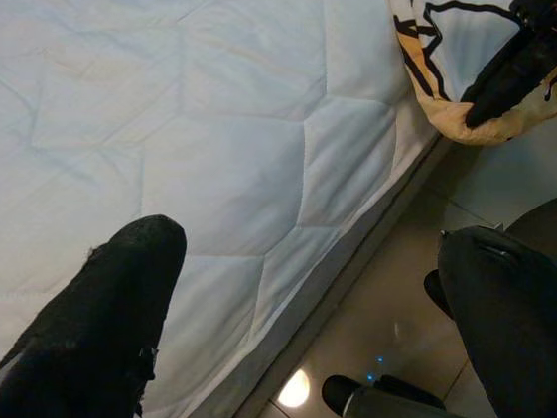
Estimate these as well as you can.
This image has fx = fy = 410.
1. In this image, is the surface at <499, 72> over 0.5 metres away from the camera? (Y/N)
N
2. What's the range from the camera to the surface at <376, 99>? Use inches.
Estimated at 13.6 inches.
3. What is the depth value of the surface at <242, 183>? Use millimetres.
Around 308 millimetres.
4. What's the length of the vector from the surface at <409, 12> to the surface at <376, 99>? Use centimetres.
Estimated: 7.2 centimetres.
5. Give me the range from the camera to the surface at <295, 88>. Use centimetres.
That's 32.0 centimetres.
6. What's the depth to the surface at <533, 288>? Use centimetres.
Looks like 7.6 centimetres.
